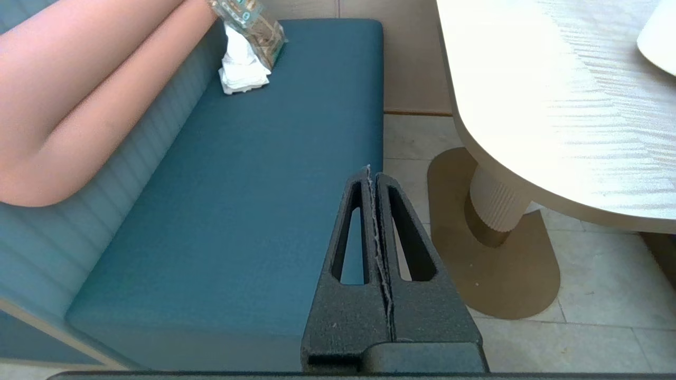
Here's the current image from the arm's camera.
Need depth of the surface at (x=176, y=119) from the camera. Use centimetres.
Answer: 91.0
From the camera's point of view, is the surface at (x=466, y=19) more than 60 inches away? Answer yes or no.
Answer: no
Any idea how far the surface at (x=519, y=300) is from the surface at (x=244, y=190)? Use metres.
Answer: 0.868
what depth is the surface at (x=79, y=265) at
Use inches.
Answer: 24.9
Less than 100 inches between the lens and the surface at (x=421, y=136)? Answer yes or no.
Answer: yes
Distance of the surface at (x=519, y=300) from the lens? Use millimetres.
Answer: 1027
